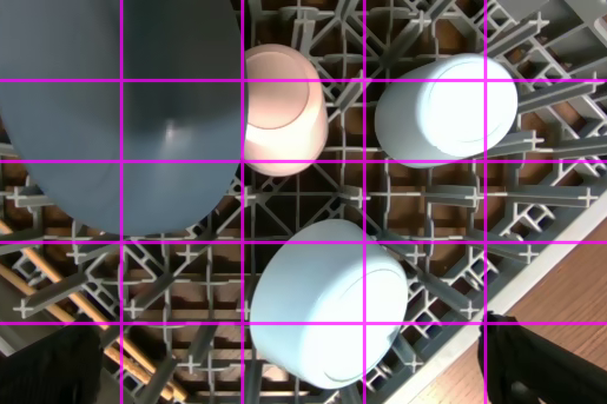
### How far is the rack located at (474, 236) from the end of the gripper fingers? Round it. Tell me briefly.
approx 28 centimeters

